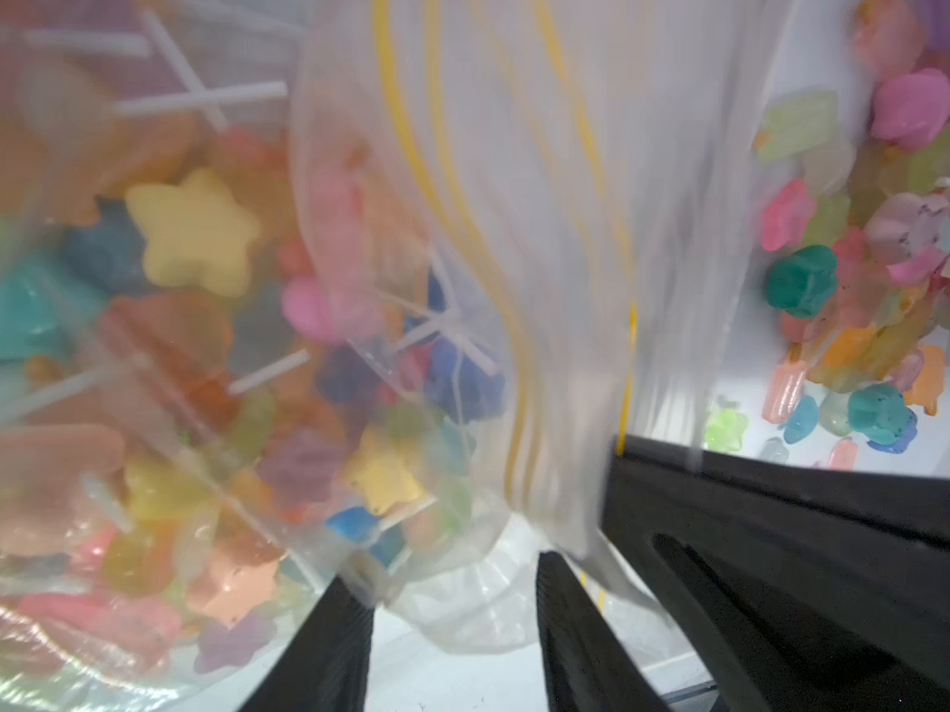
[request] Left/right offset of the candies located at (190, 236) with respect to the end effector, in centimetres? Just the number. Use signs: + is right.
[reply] -5.3
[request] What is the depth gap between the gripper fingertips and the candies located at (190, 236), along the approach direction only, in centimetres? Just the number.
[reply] 1.7
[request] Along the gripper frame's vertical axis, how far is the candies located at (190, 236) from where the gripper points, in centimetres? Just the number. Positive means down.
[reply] -6.9
